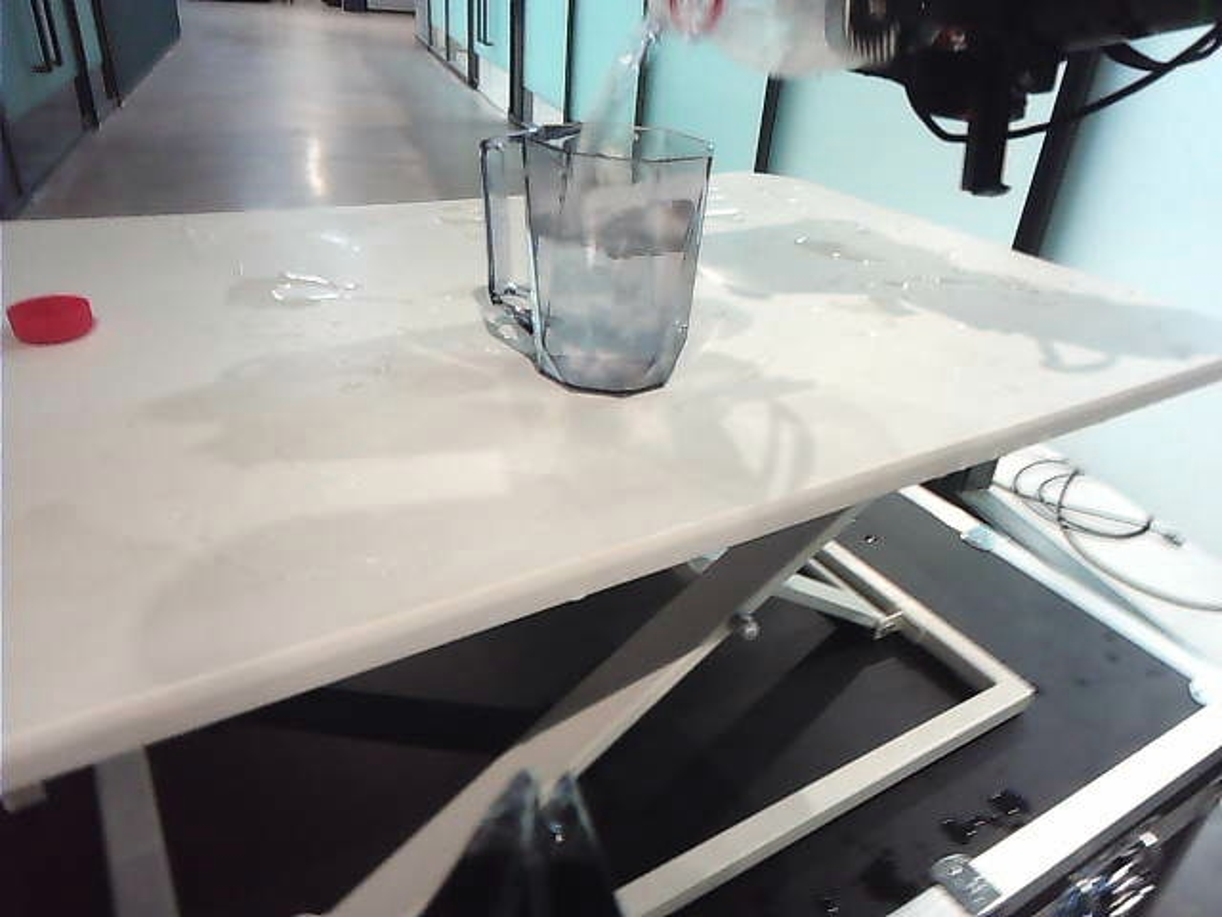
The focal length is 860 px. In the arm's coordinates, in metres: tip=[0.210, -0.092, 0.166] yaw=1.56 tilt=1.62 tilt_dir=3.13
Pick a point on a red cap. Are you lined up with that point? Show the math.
Red cap: pixel (52, 318)
Going straight down, the gripper lands: below the picture
Error right in the picture ≈ -0.248 m
Error up in the picture ≈ 0.304 m
Picture right, in the arm's axes = (cos(yaw), sin(yaw)) = (cos(1.56), sin(1.56)) = (0.011, 1.000)
Picture up, in the arm's axes = (-sin(yaw), cos(yaw)) = (-1.000, 0.011)
Move = error right × picture right + error up × picture up = -0.248 × (0.011, 1.000) + 0.304 × (-1.000, 0.011) = (-0.307, -0.245) m
Goal = tip + move = (0.210, -0.092) + (-0.307, -0.245) = (-0.097, -0.337) m
Length of the move = √((-0.307)² + (-0.245)²) = 0.393 m
Lined up (within 0.02 m)? 0.393 ≥ 0.02, so no
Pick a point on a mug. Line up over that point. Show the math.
Mug: pixel (611, 268)
Going straight down, the gripper lands: below the picture
Error right in the picture ≈ 0.000 m
Error up in the picture ≈ 0.287 m
Picture right, in the arm's axes = (cos(yaw), sin(yaw)) = (cos(1.56), sin(1.56)) = (0.011, 1.000)
Picture up, in the arm's axes = (-sin(yaw), cos(yaw)) = (-1.000, 0.011)
Move = error right × picture right + error up × picture up = 0.000 × (0.011, 1.000) + 0.287 × (-1.000, 0.011) = (-0.287, 0.003) m
Goal = tip + move = (0.210, -0.092) + (-0.287, 0.003) = (-0.077, -0.089) m
Length of the move = √((-0.287)² + 0.003²) = 0.287 m
Already lined up (within 0.02 m)? 0.287 ≥ 0.02, so no
